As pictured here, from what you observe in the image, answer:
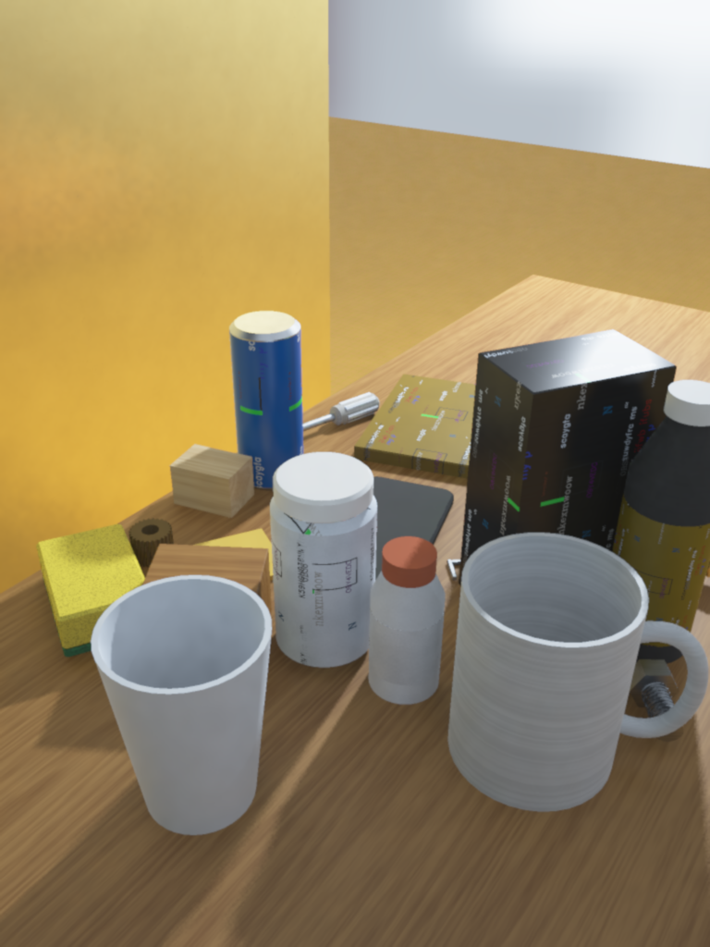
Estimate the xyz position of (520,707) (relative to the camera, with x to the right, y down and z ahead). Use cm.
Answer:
(7.8, 11.1, 42.6)

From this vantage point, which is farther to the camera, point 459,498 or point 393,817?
point 459,498

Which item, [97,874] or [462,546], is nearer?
[97,874]

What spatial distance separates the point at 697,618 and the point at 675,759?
0.128 meters

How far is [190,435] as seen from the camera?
1.240 m

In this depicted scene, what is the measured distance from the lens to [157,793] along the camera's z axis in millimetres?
428

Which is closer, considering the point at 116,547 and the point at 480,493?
the point at 480,493

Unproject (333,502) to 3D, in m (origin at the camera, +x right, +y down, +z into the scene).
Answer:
(-0.012, 0.016, 0.482)

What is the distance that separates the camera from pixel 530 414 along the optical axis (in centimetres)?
48.9

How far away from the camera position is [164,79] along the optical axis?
3.330 ft

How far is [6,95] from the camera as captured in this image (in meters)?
0.865

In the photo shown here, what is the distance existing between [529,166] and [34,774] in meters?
4.603

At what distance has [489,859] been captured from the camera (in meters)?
0.434

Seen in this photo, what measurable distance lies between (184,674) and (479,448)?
0.722 ft

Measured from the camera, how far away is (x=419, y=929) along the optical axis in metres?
0.403

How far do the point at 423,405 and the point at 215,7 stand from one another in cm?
57.4

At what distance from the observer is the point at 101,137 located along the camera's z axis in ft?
3.180

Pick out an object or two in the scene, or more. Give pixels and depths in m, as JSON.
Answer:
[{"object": "bottle", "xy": [670, 513], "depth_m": 0.496}, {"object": "mug", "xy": [549, 693], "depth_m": 0.416}]
